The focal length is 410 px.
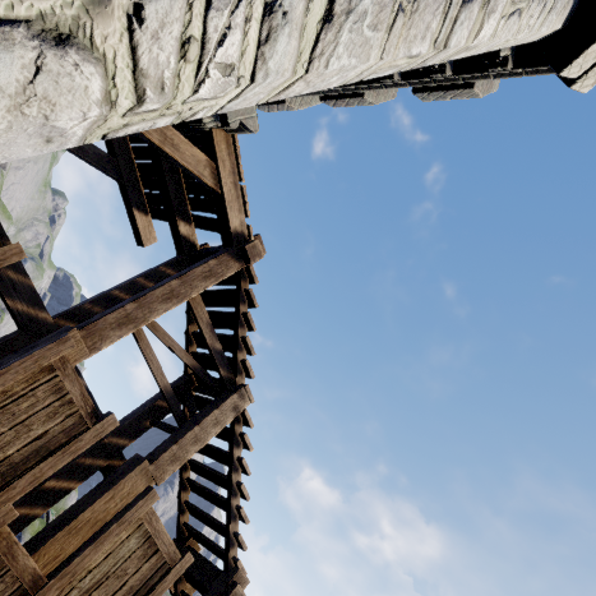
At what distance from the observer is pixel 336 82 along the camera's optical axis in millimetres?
2674

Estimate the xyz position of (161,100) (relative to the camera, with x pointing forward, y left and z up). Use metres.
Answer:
(1.51, 0.52, 0.74)

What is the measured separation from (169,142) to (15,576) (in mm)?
4811

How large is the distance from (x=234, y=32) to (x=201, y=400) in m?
6.41

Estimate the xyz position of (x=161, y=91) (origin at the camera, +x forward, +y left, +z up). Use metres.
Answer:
(1.48, 0.51, 0.76)

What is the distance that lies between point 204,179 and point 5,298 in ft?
10.0

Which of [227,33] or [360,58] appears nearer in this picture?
[227,33]

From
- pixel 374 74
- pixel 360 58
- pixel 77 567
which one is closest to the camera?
pixel 360 58

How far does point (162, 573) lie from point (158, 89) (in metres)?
5.12

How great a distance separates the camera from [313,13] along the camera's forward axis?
1912 millimetres

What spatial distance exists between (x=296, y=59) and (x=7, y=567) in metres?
4.61

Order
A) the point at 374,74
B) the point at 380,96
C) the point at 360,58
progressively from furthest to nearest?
the point at 380,96 > the point at 374,74 > the point at 360,58

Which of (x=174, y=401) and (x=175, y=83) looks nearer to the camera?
(x=175, y=83)

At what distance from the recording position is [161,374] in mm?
5582

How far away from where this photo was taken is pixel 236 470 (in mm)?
6392

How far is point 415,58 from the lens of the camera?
3.16 meters

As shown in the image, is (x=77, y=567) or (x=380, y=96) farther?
(x=380, y=96)

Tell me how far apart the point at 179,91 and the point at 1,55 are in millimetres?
623

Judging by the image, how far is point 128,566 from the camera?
13.9 feet

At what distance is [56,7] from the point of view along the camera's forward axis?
1.07 meters

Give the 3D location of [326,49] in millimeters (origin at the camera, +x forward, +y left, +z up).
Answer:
(2134, -130, 1276)

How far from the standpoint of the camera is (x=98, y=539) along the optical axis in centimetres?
397

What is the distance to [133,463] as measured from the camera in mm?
5123
